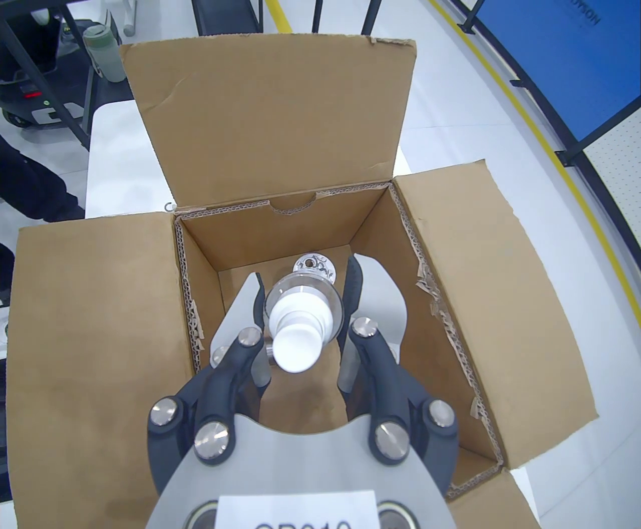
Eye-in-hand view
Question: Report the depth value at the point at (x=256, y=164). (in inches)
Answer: 8.4 in from the camera.

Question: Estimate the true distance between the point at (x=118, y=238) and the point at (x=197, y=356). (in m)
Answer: Straight line: 0.120 m.

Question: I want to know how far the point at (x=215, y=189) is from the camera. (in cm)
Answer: It's about 22.0 cm away.

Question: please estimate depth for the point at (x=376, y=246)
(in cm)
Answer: Estimated at 32.8 cm.

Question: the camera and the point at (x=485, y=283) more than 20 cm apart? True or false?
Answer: True.

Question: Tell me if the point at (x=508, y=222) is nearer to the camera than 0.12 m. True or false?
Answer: False.

